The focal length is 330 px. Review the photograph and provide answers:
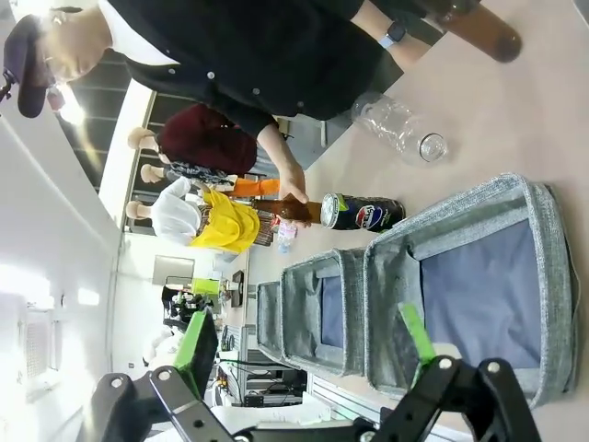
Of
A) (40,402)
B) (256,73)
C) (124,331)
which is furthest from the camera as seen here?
(124,331)

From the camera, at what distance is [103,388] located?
88 mm

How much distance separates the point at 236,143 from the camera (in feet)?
7.073

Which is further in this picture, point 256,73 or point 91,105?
point 91,105

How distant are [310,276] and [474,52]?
1.934 ft

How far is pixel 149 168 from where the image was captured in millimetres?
2858

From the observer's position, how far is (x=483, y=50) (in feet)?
1.094

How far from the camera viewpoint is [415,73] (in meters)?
0.530

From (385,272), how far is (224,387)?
2.411 m

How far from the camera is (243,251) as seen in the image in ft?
8.843

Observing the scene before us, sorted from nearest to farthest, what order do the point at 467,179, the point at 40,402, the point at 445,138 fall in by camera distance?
the point at 467,179
the point at 445,138
the point at 40,402

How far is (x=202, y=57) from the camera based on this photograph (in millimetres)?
591

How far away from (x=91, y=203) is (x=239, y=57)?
399.0 cm

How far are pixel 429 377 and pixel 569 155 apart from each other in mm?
317

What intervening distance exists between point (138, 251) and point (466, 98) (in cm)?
595.3

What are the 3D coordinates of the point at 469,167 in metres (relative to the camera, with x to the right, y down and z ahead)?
(0.235, -0.082, 0.403)

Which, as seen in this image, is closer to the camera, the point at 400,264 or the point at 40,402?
the point at 400,264

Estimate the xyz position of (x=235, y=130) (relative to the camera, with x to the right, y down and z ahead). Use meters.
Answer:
(-0.403, -0.657, 2.150)

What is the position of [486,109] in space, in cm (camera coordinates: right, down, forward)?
(25.5, -15.9, 37.5)

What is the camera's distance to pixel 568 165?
0.259 meters

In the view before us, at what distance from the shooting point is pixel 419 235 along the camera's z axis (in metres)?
0.439

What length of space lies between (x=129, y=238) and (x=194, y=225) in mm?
3658

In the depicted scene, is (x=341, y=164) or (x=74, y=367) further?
(x=74, y=367)
